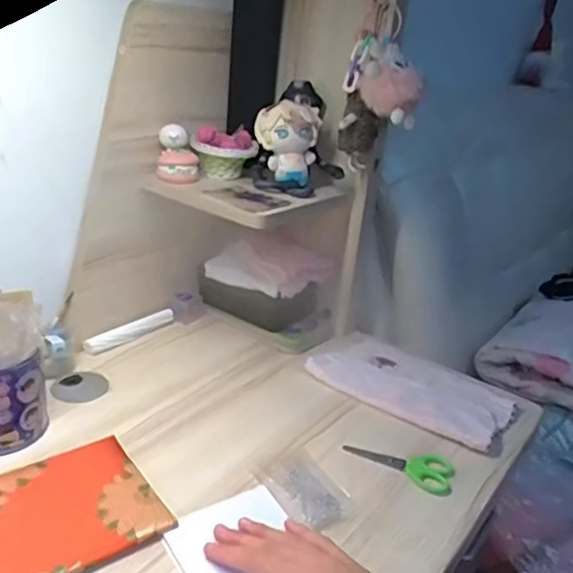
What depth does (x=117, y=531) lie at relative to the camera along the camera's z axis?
0.468 metres

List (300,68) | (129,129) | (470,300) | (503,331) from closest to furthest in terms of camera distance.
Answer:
(129,129)
(300,68)
(503,331)
(470,300)

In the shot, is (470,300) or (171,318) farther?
(470,300)

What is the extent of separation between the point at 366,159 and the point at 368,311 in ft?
0.946

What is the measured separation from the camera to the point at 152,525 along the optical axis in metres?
0.478

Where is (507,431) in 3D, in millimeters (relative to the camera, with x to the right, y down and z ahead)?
(250, 164, 676)

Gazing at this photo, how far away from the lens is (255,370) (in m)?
0.735

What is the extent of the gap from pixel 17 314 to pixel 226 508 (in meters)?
0.251

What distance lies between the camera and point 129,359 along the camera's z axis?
72.6cm

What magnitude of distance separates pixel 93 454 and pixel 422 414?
1.157ft

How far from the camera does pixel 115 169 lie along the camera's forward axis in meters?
0.698

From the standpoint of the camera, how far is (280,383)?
0.711 m

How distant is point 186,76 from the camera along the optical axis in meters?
0.745

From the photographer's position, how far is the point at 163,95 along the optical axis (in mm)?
721

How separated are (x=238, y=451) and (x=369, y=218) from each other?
0.440 m

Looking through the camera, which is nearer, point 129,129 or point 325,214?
point 129,129

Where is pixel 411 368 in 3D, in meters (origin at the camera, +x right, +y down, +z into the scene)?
(0.163, 0.106, 0.777)

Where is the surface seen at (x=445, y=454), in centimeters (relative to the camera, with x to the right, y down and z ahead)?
(16.5, 17.5, 62.0)

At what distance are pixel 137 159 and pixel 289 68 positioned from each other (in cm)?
23.4

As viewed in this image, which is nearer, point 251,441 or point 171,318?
point 251,441

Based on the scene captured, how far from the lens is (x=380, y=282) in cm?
93.1

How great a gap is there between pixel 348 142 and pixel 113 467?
1.430ft

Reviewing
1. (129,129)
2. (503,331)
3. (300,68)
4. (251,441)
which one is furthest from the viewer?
(503,331)
